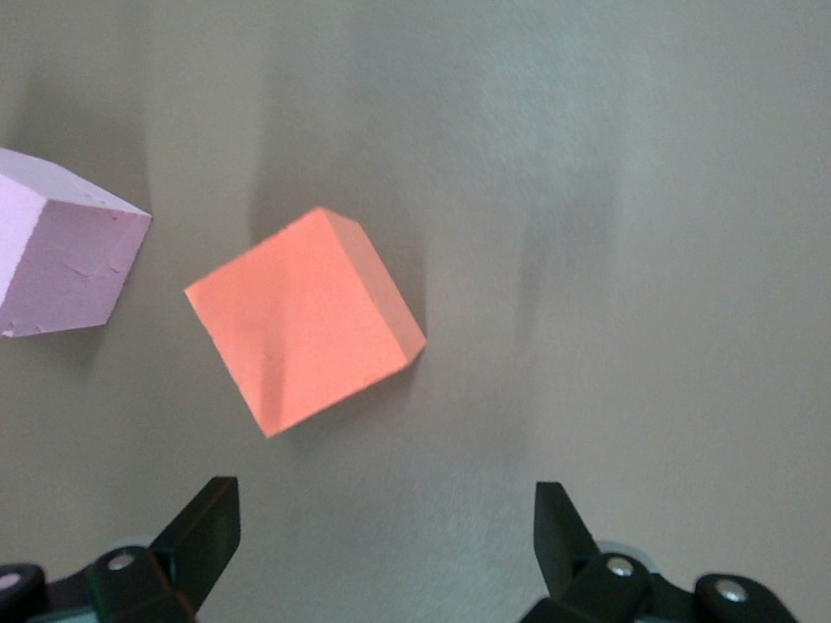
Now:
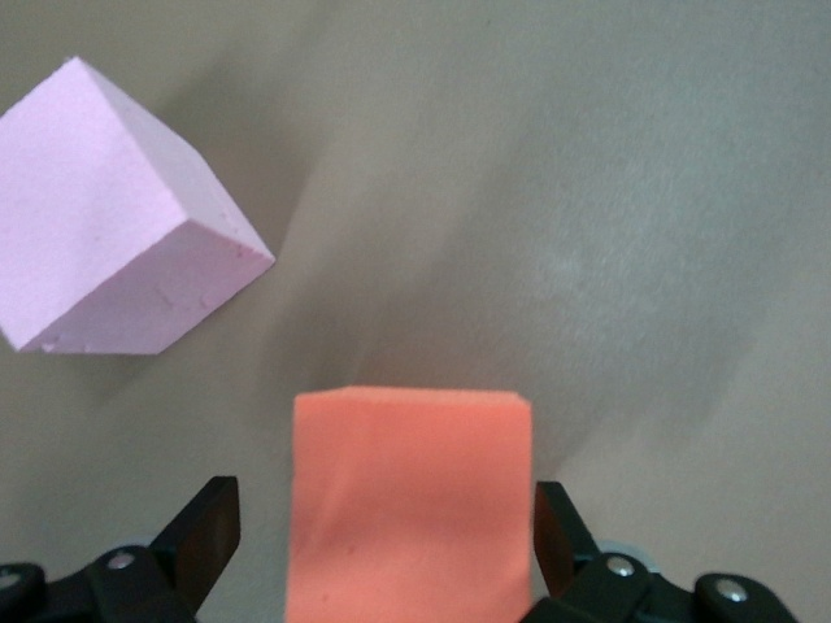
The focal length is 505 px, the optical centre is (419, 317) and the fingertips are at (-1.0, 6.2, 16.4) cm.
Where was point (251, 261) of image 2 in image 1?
[129, 221]
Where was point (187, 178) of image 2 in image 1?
[43, 178]
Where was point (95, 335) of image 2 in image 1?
[40, 316]
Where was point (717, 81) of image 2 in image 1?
out of view
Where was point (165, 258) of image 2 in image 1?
[53, 238]
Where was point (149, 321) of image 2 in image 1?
[78, 294]
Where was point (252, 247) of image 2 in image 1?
[122, 210]
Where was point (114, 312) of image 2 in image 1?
[43, 292]
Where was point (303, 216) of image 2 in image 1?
[155, 174]
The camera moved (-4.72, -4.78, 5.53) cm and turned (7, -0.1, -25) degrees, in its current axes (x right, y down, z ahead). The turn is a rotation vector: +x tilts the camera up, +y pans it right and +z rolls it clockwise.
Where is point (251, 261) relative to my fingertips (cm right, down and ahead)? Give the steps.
Match in image 1: (129, 221)
Lens distortion: small
Without the rotation = (129, 221) rotated by (-7, 0.1, 25) degrees = (191, 173)
Parallax in y = 173 − 261 = -88 px
Pixels from centre = 173 − 317 = -144 px
Depth = (focal length × move down − pixels from centre × move ahead) / parallax = (505 × (-4.78) − (-144) × 5.53) / (-88) = (-2413.9 − (-796.32)) / (-88) = -1617.58 / (-88) = 18.4 cm
Right of the camera = (x − centre x) × depth / focal length = (251 − 419) × 18.4 / 505 = -6.1 cm
Down from the camera = (y − centre y) × depth / focal length = (261 − 317) × 18.4 / 505 = -2.0 cm
From the fingertips = (right, down, depth) − fingertips = (-6.1, -2.0, 18.4) − (-1.0, 6.2, 16.4) = (-5.1, -8.2, 2.0) cm
Between the fingers? no
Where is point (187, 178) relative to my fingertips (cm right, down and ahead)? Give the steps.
Match in image 1: (43, 178)
Lens distortion: small
Without the rotation = (43, 178) rotated by (-7, 0.1, 25) degrees = (137, 103)
Parallax in y = 103 − 178 = -75 px
Pixels from centre = 103 − 317 = -214 px
Depth = (focal length × move down − pixels from centre × move ahead) / parallax = (505 × (-4.78) − (-214) × 5.53) / (-75) = (-2413.9 − (-1183.42)) / (-75) = -1230.48 / (-75) = 16.4 cm
Right of the camera = (x − centre x) × depth / focal length = (187 − 419) × 16.4 / 505 = -7.5 cm
Down from the camera = (y − centre y) × depth / focal length = (178 − 317) × 16.4 / 505 = -4.5 cm
From the fingertips = (right, down, depth) − fingertips = (-7.5, -4.5, 16.4) − (-1.0, 6.2, 16.4) = (-6.5, -10.7, 0.0) cm
Between the fingers? no
